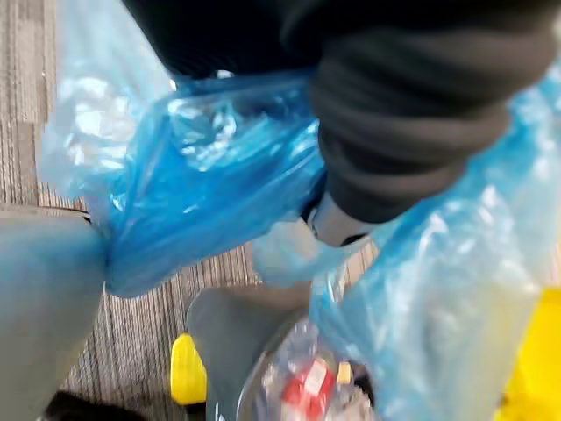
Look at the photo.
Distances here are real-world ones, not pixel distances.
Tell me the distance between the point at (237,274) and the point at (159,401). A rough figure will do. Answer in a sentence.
A string stretched from the point at (237,274) to the point at (159,401) would measure 10 inches.
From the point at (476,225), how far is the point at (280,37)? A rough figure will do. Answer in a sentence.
The direct distance between the point at (476,225) and the point at (280,37) works out to 3 inches.
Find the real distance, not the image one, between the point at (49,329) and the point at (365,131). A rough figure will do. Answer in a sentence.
The 3D distance between the point at (49,329) and the point at (365,131) comes to 4 inches.
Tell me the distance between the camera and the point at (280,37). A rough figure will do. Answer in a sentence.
The point at (280,37) sits 2 inches from the camera.
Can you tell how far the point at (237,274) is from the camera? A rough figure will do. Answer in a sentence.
Measured from the camera, the point at (237,274) is 22 inches away.
